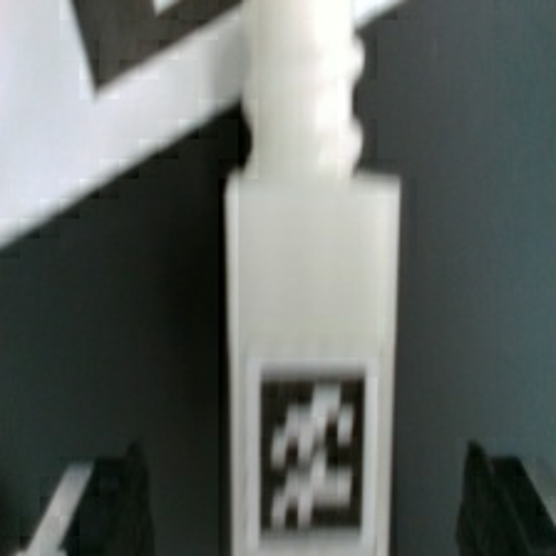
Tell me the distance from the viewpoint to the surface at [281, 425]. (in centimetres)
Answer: Around 7.3 cm.
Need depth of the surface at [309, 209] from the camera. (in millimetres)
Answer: Close to 70 mm.
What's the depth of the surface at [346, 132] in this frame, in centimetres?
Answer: About 7.7 cm.
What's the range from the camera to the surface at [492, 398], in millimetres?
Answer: That's 108 mm.
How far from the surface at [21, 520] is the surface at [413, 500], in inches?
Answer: My estimate is 4.1 in.
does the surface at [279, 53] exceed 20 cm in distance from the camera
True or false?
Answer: false
